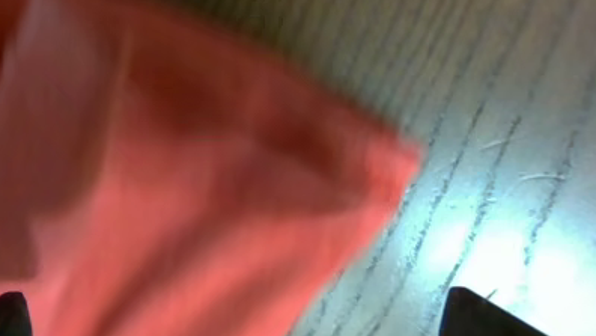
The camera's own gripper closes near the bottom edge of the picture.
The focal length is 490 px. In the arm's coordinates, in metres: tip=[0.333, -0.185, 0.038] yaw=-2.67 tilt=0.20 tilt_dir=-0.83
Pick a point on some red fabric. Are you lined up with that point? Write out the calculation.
Red fabric: pixel (27, 137)
Where the gripper would land: (241, 233)
Offset right in the image ≈ -0.060 m
Offset up in the image ≈ 0.027 m
Image right, in the arm's axes = (cos(yaw), sin(yaw)) = (cos(-2.67), sin(-2.67)) = (-0.891, -0.454)
Image up, in the arm's axes = (-sin(yaw), cos(yaw)) = (0.454, -0.891)
Move = offset right × image right + offset up × image up = -0.060 × (-0.891, -0.454) + 0.027 × (0.454, -0.891) = (0.066, 0.003) m
Target = tip + move = (0.333, -0.185) + (0.066, 0.003) = (0.399, -0.182) m
Distance to move = √(0.066² + 0.003²) = 0.066 m
Lined up (within 0.02 m)? 0.066 ≥ 0.02, so no
